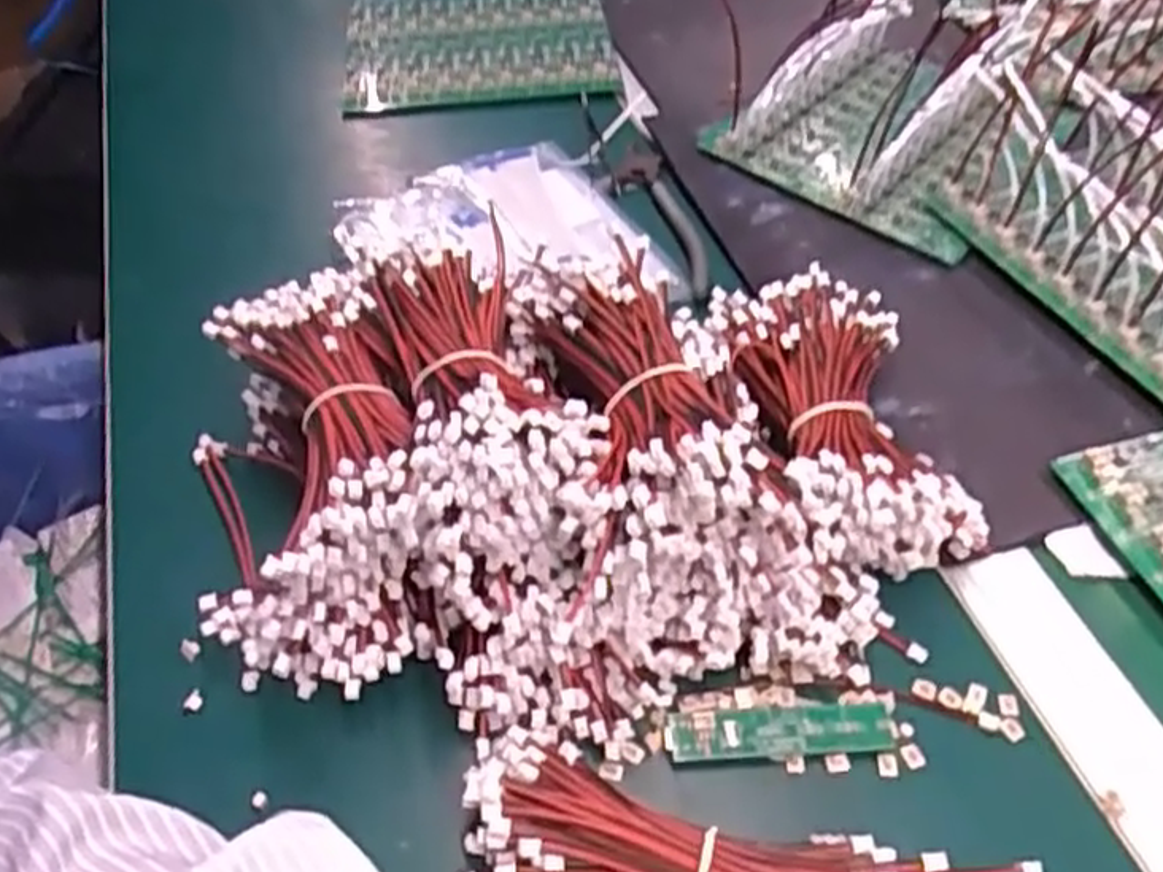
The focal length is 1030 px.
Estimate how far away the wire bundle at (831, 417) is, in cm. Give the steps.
Edges: (777, 279), (936, 566)
Real size ≈ 15.3 cm
Size in pixels = √((936 - 777)² + (566 - 279)²) = 328 px
Distance from the camera = focal length × real size / size in pixels = 1030 × 15.3 / 328 = 48.0 cm
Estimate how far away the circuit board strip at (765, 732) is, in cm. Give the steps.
Edges: (663, 741), (894, 725)
Real size ≈ 9.0 cm
Size in pixels = √((894 - 663)² + (741 - 725)²) = 232 px
Distance from the camera = focal length × real size / size in pixels = 1030 × 9.0 / 232 = 40.0 cm
